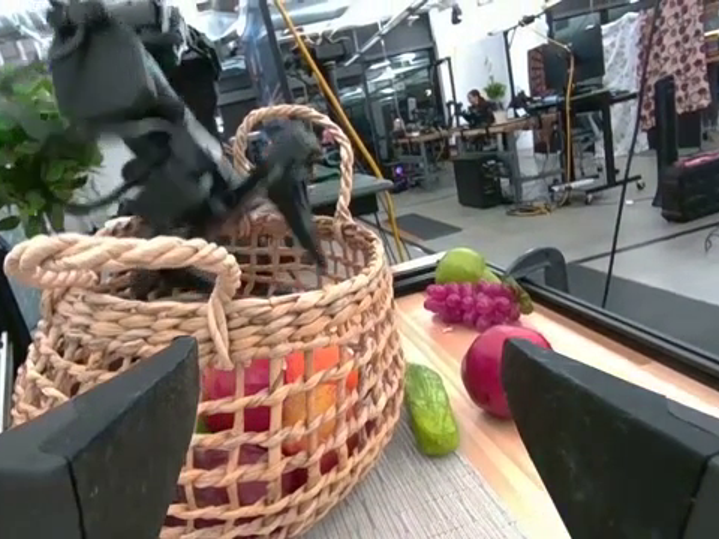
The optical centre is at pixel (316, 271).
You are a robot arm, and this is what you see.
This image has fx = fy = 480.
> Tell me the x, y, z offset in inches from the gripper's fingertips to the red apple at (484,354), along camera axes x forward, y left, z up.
[12.2, -5.4, -2.1]
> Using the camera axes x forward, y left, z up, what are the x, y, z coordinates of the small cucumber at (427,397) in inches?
[16.3, -3.8, -4.2]
